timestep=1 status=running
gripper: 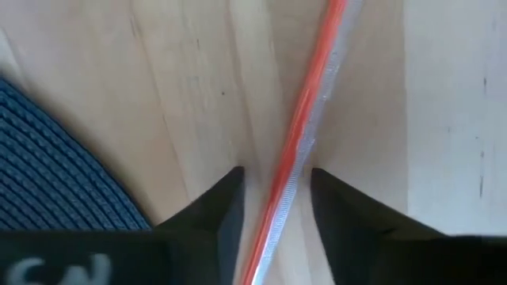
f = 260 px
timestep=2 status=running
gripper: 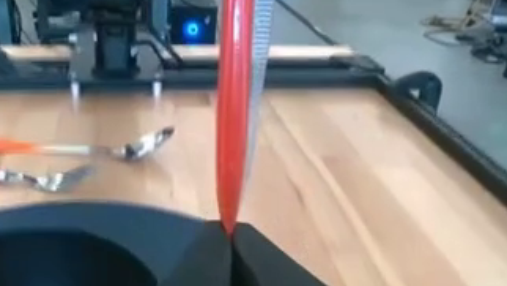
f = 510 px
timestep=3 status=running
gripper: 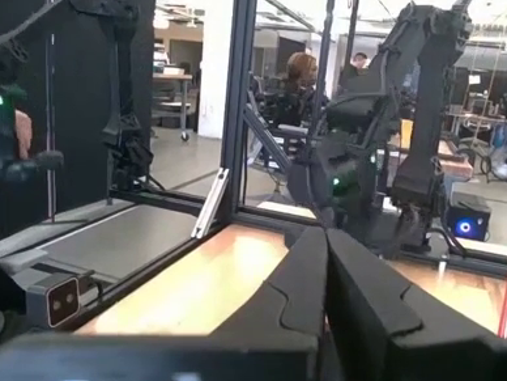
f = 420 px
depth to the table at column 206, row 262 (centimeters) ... 66.0
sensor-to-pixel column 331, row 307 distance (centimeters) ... 9.0
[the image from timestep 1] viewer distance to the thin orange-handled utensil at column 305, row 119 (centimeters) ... 10.3
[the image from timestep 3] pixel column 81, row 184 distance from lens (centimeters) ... 297.6
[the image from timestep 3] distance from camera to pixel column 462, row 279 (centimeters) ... 66.7
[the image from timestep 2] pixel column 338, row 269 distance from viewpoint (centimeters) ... 40.6
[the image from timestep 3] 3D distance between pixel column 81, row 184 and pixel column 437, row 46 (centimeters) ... 275.2
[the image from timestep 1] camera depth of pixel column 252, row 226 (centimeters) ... 11.5
